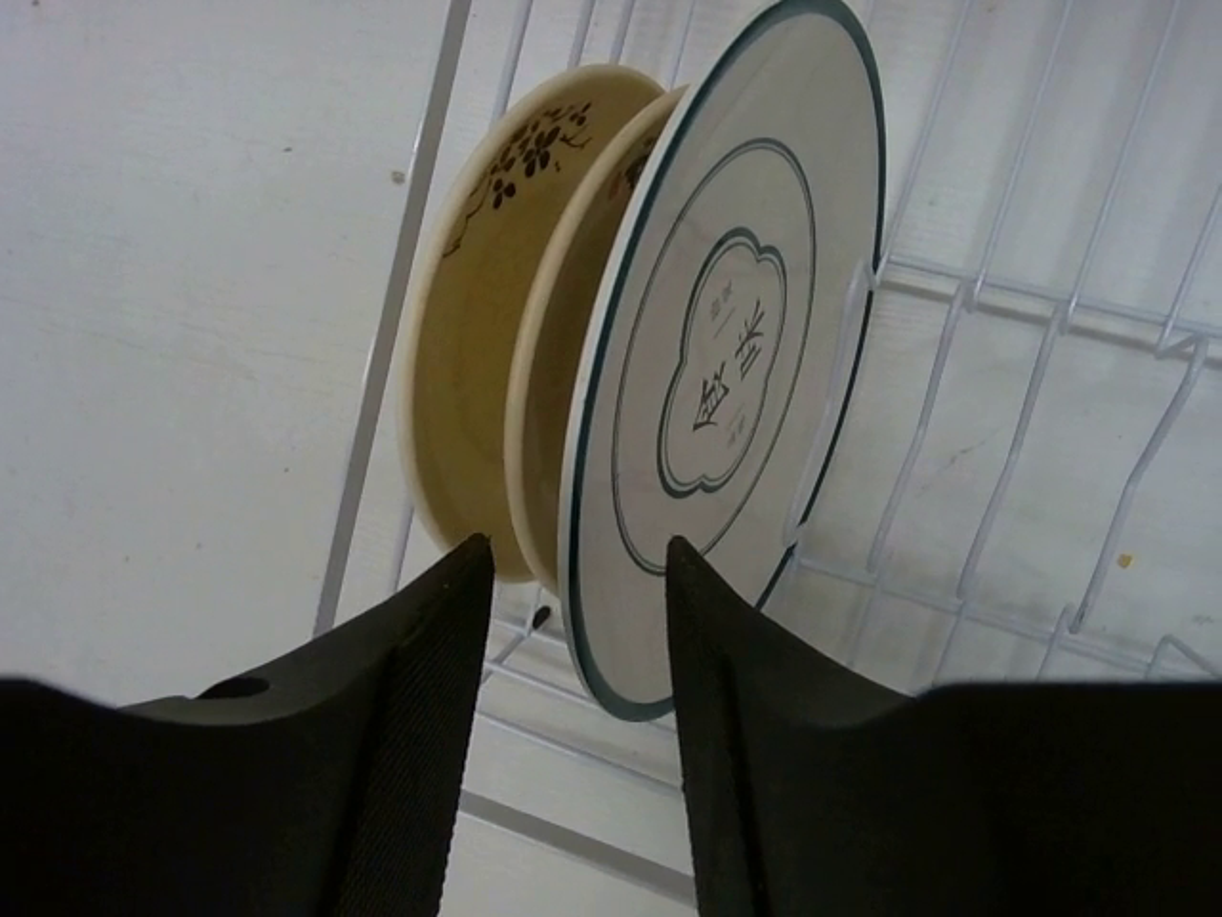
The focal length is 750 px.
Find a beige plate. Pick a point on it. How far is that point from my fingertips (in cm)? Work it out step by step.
Where the fingertips would meet: pixel (579, 553), depth ~ 14.9 cm
Beige plate: pixel (516, 186), depth ~ 18.9 cm
Ahead = object depth - fingertip depth = 18.9 - 14.9 = 4.0 cm
Right of the fingertips ~ -1.8 cm
Down from the fingertips ~ -8.9 cm
Distance = sqrt(ahead**2 + right**2 + down**2) = sqrt(4.0**2 + (-1.8)**2 + (-8.9)**2) = 9.9 cm
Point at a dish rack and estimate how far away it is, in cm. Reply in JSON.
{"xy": [1016, 524], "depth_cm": 27.5}
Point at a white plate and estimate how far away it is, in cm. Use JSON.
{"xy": [707, 381], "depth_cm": 18.9}
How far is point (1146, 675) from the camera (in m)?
0.27
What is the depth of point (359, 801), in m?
0.07
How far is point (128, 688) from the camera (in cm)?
37.6
